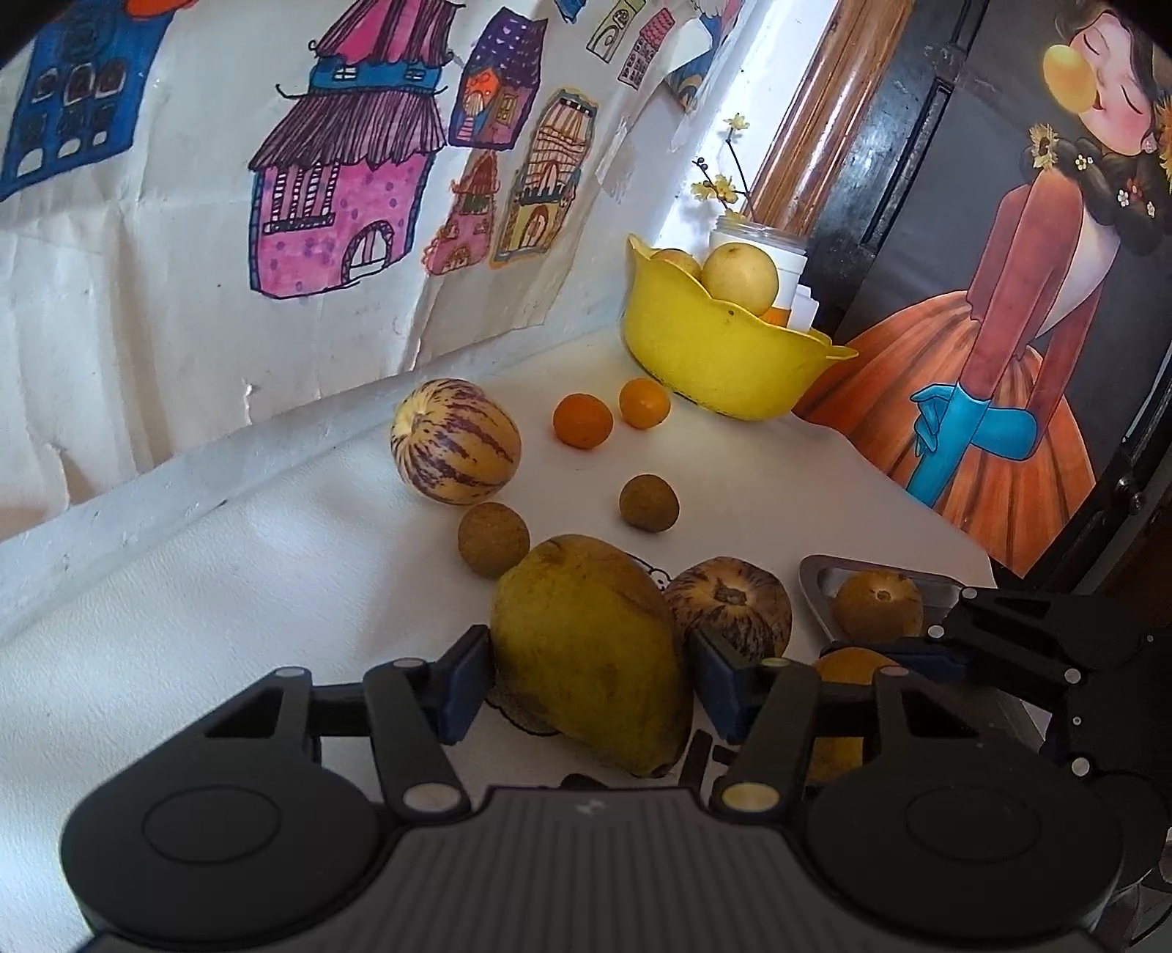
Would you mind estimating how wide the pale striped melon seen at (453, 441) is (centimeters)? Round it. roughly 5 cm
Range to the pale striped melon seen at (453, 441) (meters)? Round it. roughly 0.19 m
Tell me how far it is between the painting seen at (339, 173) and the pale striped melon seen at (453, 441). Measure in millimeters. roughly 105 mm
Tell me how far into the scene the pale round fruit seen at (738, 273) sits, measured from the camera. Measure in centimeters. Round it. roughly 34 cm
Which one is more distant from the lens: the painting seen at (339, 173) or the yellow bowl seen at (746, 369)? the yellow bowl
